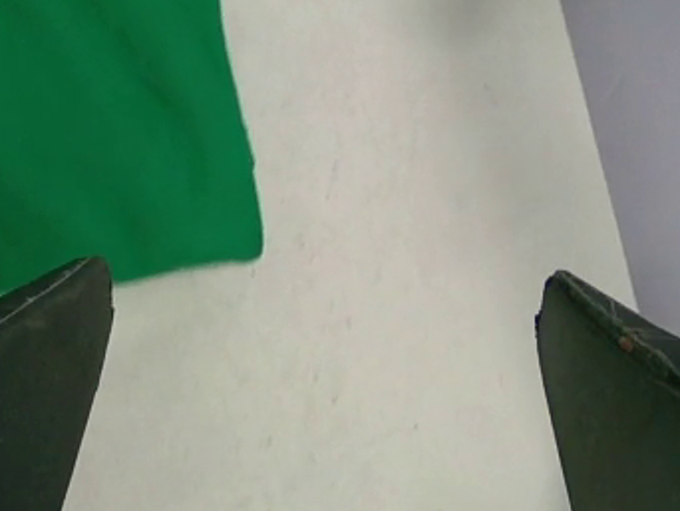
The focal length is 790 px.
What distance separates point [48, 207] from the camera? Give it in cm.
25.1

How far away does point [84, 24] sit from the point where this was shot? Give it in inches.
10.6

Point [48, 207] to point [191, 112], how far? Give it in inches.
2.8

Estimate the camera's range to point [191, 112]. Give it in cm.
29.7

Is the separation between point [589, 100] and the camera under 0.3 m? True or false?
false

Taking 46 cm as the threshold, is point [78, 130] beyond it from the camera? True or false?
false

